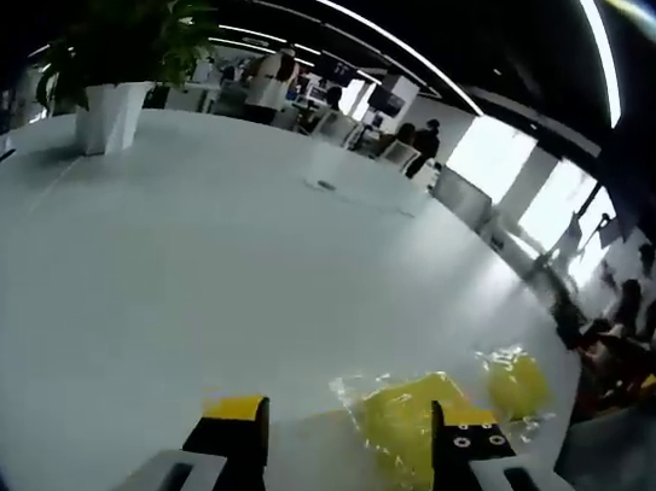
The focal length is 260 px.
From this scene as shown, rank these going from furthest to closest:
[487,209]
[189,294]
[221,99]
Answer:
[221,99]
[487,209]
[189,294]

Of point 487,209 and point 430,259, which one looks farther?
point 487,209

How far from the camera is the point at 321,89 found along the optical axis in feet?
9.29

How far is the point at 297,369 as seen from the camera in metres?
0.16

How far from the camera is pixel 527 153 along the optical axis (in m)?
3.60

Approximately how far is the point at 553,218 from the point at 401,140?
3.07 meters

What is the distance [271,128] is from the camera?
2.836ft

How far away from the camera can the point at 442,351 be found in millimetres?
234

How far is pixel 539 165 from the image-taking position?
340.4 centimetres

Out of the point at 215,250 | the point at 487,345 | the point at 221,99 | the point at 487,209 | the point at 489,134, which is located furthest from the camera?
the point at 489,134

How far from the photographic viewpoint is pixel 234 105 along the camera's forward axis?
2.62m

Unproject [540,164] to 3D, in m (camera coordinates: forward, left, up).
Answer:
(3.383, -3.866, 1.716)

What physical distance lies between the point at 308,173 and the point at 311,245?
29.2cm

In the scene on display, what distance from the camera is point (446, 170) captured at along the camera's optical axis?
1.35m

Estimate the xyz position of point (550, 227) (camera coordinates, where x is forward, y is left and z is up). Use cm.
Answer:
(318.7, -379.2, 48.7)

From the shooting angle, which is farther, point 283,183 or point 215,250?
point 283,183

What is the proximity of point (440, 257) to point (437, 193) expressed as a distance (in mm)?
1049

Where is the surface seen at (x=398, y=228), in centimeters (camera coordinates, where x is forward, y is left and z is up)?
(48.3, -13.4, 3.4)

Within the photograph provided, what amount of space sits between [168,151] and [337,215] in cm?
33.4

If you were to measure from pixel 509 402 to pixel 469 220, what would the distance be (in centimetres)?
147.0

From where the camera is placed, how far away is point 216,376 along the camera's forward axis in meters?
0.13

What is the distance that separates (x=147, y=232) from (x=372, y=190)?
54.6cm

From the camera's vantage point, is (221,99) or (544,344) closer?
(544,344)
